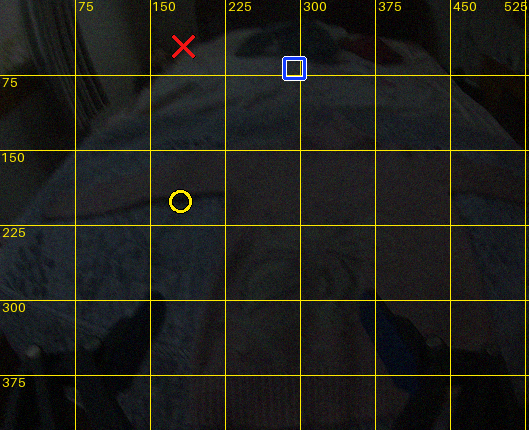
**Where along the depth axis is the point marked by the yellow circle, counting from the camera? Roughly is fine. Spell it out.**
four hundred thirty-two millimetres

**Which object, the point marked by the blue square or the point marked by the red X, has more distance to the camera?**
the point marked by the red X

